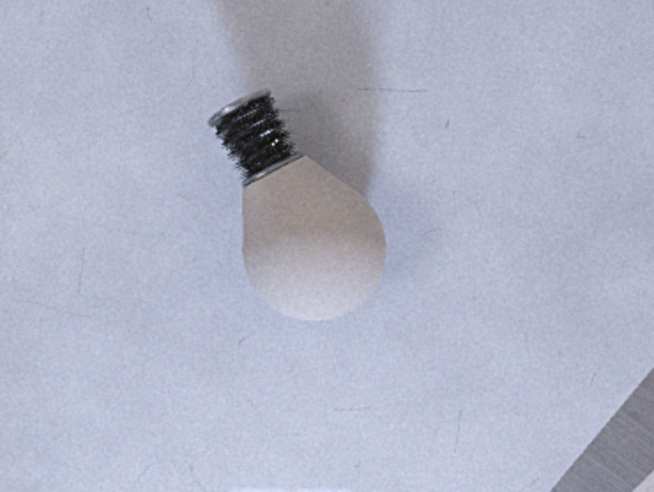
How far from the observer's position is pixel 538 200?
0.790ft

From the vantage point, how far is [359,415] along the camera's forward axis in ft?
0.85

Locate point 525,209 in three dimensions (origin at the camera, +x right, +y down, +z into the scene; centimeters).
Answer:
(8.2, -1.4, 24.2)

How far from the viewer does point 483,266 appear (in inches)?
9.70

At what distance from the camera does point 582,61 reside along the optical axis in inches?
9.09

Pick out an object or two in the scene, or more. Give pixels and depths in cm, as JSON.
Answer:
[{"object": "bulb", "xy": [297, 218], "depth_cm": 19.8}]

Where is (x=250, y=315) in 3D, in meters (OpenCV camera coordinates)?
(-0.033, 0.030, 0.255)

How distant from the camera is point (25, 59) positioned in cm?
24.1

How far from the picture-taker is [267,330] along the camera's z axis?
0.26 m

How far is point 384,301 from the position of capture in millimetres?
251

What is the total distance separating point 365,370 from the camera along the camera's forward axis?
0.26 meters
